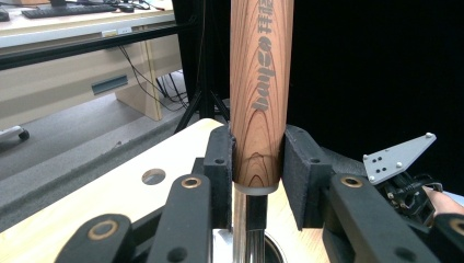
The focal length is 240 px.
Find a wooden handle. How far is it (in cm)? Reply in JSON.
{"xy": [262, 19], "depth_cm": 8.6}
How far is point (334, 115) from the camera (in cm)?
120.7
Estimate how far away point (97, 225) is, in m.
0.06
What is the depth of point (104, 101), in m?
1.96
